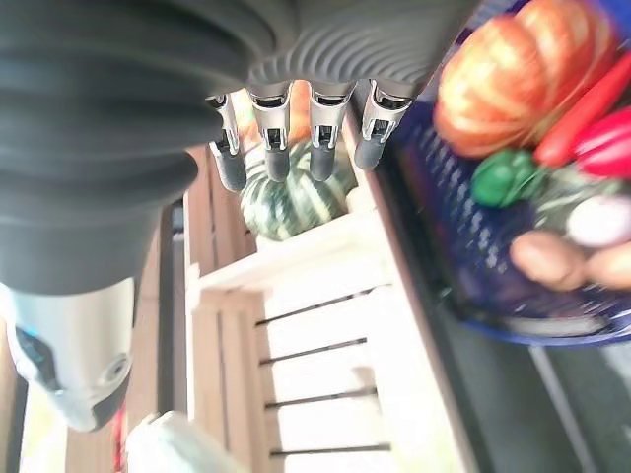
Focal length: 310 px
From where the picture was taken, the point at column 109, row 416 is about 80 millimetres away.
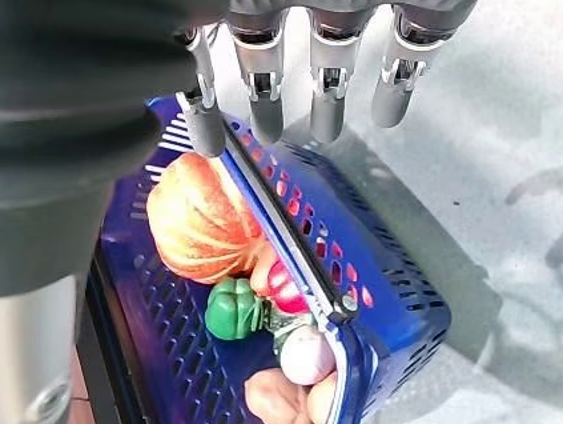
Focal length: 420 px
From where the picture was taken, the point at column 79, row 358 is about 441 millimetres away.
